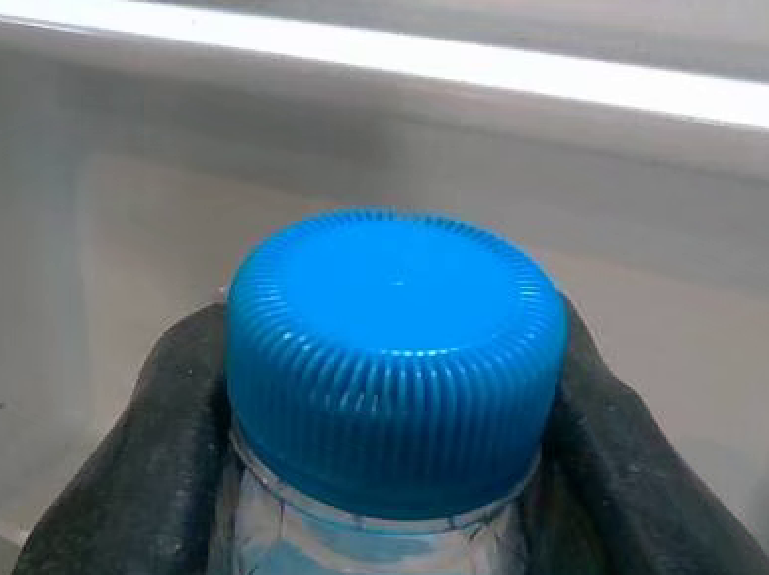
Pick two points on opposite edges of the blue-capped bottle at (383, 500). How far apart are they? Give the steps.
True size ≈ 2.4 cm
Edge pixels: (239, 499), (510, 502)
Size in the image = √((510 - 239)² + (502 - 499)²) = 271 px
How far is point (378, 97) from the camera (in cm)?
16.2
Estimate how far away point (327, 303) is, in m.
0.07
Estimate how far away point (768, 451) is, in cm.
20.6
